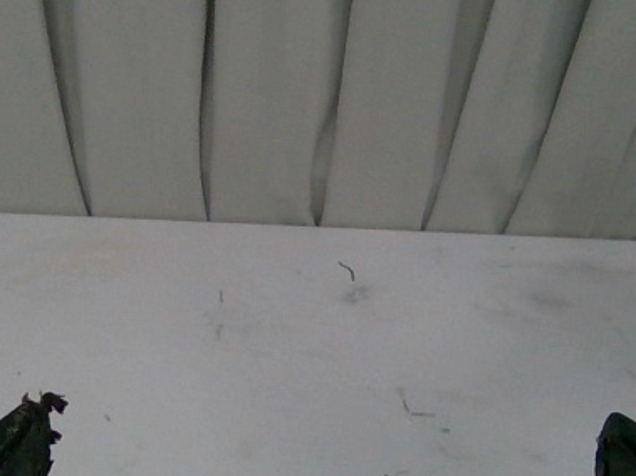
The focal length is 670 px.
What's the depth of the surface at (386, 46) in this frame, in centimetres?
58.4 centimetres
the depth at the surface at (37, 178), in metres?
0.650 metres
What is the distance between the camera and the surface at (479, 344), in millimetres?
553 millimetres
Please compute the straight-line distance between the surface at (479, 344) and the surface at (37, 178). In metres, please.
0.446 metres
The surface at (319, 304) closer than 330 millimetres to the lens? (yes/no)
no
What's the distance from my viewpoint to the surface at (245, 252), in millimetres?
649 millimetres
